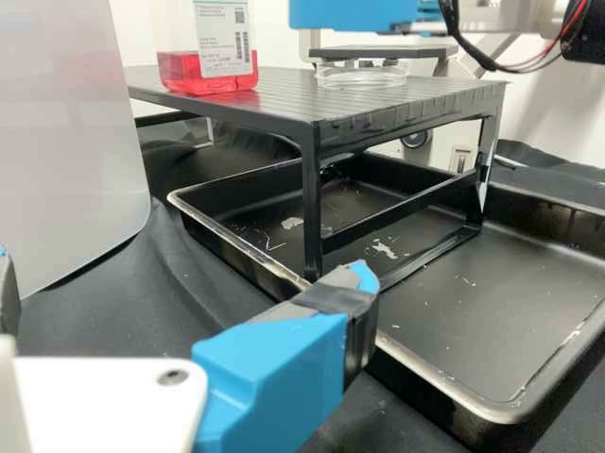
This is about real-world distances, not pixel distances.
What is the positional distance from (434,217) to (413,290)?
149mm

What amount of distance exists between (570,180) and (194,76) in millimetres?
477

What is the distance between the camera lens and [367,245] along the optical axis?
0.421m

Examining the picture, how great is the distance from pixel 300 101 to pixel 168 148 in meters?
0.434

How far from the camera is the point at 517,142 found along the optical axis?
66.4cm

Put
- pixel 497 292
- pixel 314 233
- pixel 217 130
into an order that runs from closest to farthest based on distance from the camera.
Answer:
pixel 314 233 < pixel 497 292 < pixel 217 130

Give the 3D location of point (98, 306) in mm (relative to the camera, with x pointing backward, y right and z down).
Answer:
(-345, -163, 63)

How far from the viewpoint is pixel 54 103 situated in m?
0.338

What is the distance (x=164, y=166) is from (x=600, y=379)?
585 mm

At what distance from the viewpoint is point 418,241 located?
425 millimetres

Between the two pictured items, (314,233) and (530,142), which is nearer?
(314,233)

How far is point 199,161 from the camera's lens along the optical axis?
69.7 cm

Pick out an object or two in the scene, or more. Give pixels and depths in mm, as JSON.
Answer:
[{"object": "dish", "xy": [359, 75], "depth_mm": 370}]

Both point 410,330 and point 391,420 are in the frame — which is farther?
point 410,330

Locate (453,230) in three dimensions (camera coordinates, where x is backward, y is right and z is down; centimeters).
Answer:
(-44.3, 16.0, 0.3)

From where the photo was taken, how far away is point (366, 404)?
24.9 centimetres

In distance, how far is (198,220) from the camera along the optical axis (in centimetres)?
40.9

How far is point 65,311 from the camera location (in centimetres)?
34.0
